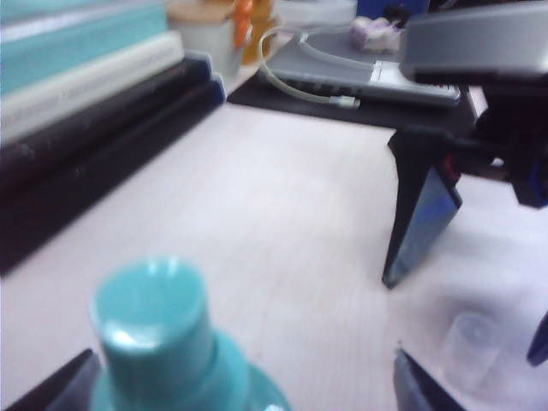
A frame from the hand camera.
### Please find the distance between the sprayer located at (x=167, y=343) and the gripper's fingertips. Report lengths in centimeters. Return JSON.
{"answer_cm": 5.0}

